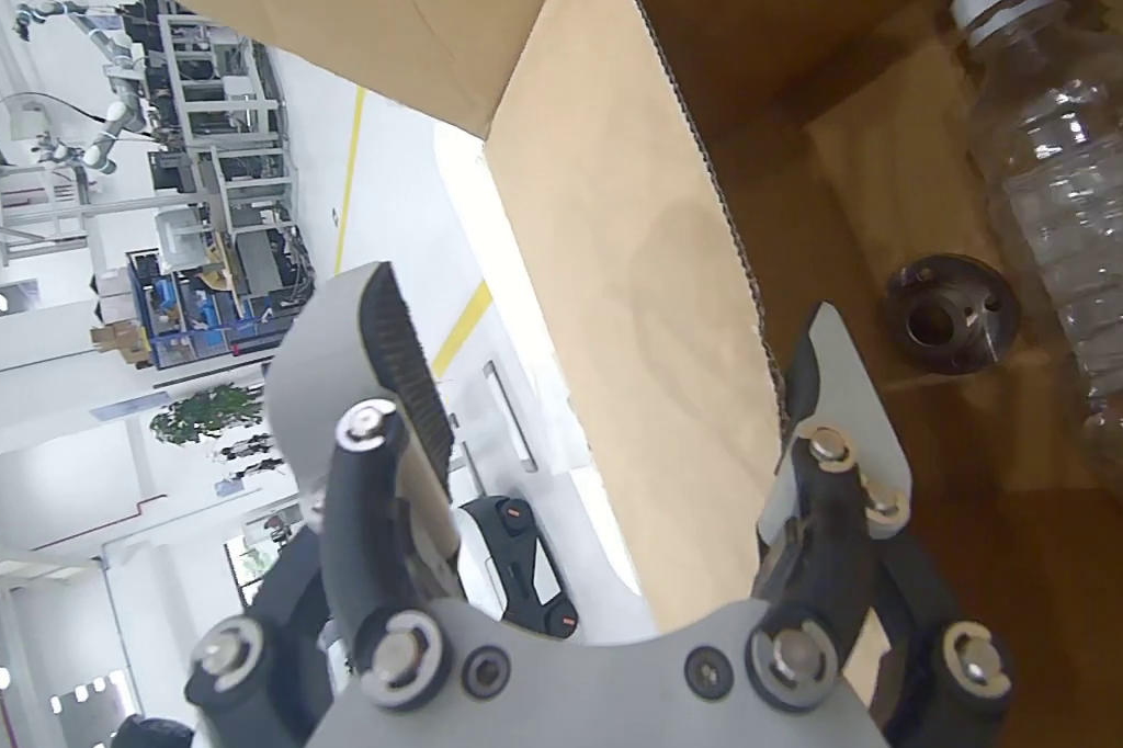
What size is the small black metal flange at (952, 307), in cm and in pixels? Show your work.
Physical span ≈ 5.3 cm
Edge pixels: (952, 255), (952, 375)
Span in the image = 375 - 255 = 120 px
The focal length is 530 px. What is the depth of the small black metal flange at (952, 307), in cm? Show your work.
Depth = focal length * physical span / span in the image = 530 * 5.3 / 120 = 23.4 cm
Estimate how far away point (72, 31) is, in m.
3.485
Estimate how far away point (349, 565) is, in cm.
6.7
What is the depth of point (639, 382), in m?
0.178
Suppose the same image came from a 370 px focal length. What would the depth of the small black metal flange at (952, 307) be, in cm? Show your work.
Depth = focal length * physical span / span in the image = 370 * 5.3 / 120 = 16.3 cm
